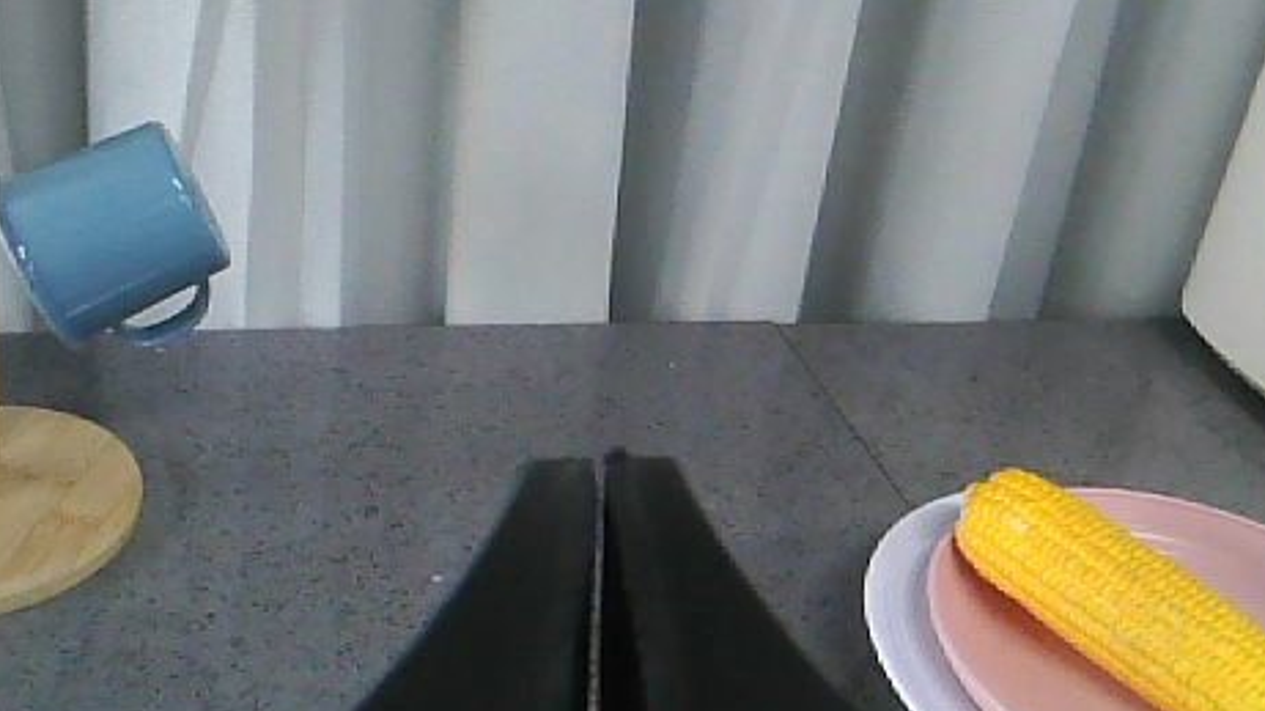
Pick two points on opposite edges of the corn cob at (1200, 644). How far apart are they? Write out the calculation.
True span ≈ 4.8 cm
Opposite edges: (1156, 707), (1231, 602)
Apparent span = √((1231 - 1156)² + (707 - 602)²) = 129 px
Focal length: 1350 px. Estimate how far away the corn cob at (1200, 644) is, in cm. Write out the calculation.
Distance from the camera = focal length · true span / apparent span = 1350 · 4.8 / 129 = 50.2 cm
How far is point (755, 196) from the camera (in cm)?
77.0
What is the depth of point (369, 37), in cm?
68.0
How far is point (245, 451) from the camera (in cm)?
62.7
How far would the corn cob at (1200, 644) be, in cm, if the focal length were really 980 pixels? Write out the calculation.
Distance from the camera = focal length · true span / apparent span = 980 · 4.8 / 129 = 36.5 cm
